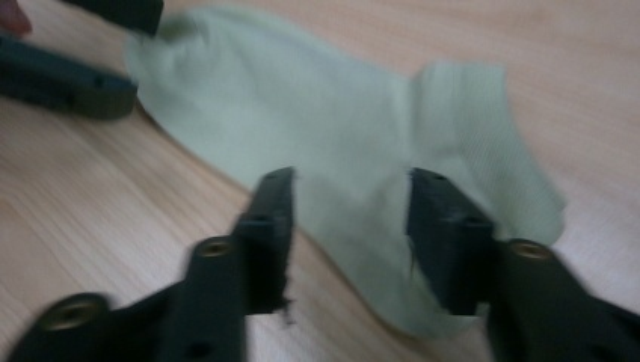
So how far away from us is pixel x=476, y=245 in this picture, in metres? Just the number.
0.070
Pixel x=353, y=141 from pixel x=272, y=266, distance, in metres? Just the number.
0.065
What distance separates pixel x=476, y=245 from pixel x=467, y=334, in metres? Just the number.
0.039
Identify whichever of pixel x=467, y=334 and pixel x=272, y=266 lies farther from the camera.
pixel x=467, y=334
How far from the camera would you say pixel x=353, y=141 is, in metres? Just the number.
0.122
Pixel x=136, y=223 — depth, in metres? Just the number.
0.142
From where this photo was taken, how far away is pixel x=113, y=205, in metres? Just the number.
0.147
